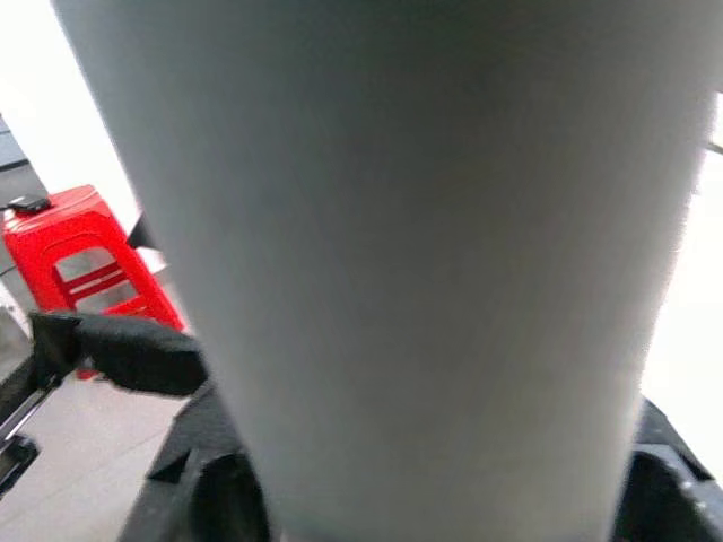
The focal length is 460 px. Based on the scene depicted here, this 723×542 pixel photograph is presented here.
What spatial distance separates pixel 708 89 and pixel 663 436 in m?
0.05

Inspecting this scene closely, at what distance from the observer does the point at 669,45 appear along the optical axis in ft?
0.11

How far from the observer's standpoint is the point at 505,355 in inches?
1.76

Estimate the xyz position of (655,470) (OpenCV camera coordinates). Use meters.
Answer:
(0.040, 0.027, 0.061)

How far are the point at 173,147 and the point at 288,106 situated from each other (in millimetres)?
13

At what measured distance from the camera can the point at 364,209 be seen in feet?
0.13

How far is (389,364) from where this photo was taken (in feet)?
0.15

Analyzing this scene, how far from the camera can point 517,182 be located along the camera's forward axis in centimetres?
3.7

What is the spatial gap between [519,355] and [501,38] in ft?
0.09

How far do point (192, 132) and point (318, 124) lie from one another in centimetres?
1.2

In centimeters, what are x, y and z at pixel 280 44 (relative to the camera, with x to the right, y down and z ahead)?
(-0.6, -1.7, 3.5)

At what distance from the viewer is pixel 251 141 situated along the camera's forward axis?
0.127ft

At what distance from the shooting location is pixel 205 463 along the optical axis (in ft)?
0.20

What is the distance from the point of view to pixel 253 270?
4.5 centimetres

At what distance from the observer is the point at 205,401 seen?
0.233ft

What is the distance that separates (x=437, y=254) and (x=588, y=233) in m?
0.01

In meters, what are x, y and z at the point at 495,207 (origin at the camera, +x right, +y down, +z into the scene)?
(0.011, -0.005, 0.038)
